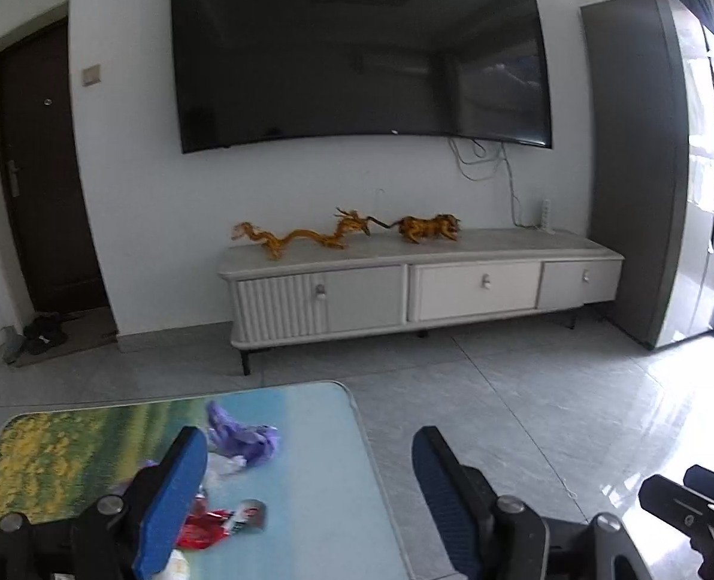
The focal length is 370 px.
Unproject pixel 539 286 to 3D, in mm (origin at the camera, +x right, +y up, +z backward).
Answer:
(774, 35, -1419)

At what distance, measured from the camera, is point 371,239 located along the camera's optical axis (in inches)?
54.62

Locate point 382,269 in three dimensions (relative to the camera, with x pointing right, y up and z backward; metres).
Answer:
(0.087, 0.070, -1.247)

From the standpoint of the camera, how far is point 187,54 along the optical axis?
1.01 meters

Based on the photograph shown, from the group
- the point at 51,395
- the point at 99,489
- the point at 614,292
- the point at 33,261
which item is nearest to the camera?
the point at 99,489

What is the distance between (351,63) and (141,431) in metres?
1.30

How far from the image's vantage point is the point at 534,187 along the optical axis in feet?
5.18

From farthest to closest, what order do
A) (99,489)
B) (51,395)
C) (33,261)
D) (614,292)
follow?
(33,261) → (614,292) → (51,395) → (99,489)

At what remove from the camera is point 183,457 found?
0.09 metres

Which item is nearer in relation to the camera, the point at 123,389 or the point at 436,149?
the point at 123,389

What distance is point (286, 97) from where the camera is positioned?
3.824 feet

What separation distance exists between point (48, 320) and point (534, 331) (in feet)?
8.49

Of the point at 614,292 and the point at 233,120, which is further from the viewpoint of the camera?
the point at 614,292

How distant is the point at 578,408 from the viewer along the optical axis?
1.06m

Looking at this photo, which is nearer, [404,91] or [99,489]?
[99,489]

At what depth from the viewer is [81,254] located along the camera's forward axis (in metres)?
1.76

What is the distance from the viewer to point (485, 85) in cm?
129.0

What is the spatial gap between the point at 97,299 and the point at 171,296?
0.95 m

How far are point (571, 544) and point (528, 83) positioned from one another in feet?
5.71

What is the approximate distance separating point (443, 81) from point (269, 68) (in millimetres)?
657

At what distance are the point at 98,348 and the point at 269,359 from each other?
922 mm

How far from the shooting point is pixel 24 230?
160.1 centimetres

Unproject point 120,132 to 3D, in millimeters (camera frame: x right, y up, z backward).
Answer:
(-881, 650, -1120)
